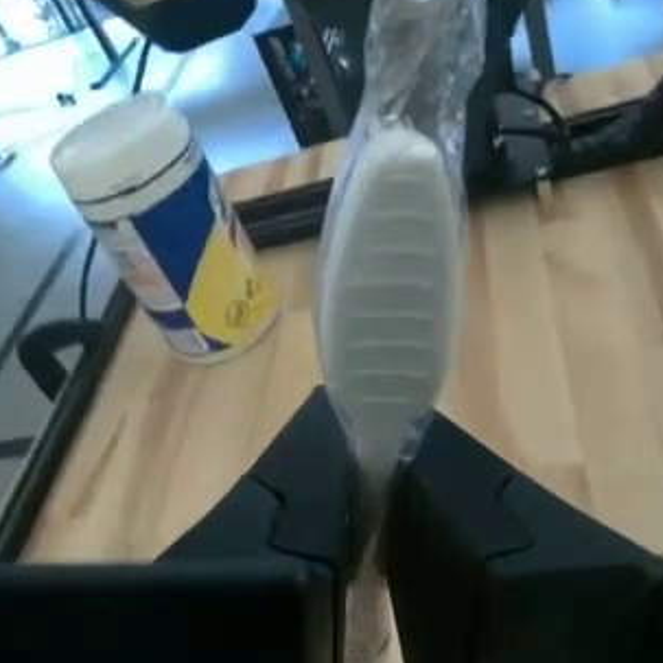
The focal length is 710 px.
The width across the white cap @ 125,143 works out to 9.9 centimetres.
